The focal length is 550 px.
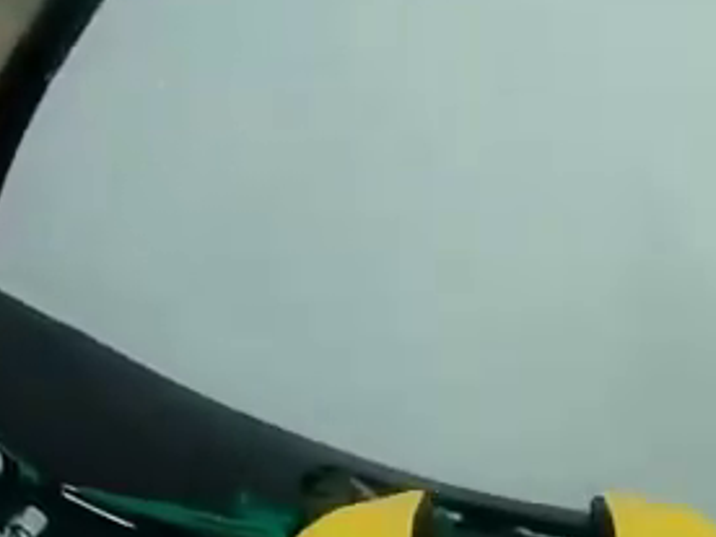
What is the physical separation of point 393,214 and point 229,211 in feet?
0.636

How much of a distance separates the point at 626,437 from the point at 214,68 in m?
0.718

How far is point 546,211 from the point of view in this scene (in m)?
0.667

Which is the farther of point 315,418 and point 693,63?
point 693,63

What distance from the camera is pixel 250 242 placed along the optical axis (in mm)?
631

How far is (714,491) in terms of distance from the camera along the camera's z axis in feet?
2.165

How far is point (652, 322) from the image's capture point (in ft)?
2.199

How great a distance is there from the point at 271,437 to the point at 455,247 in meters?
0.308

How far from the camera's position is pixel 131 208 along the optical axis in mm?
619

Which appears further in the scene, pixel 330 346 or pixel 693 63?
pixel 693 63

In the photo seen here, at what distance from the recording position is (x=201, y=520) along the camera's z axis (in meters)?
0.260

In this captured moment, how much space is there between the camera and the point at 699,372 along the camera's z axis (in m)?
0.671

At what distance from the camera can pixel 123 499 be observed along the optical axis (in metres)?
0.244

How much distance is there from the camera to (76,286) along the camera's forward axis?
0.605 meters

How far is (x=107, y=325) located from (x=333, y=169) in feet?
1.077

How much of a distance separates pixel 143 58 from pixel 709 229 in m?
0.826

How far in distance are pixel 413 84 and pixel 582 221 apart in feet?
0.928

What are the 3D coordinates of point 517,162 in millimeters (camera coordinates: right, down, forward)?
(199, -136, 669)

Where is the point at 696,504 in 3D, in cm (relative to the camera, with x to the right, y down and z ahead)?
(48.0, 36.8, 65.7)

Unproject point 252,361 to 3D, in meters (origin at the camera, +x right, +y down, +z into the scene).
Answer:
(-0.124, 0.104, 0.621)
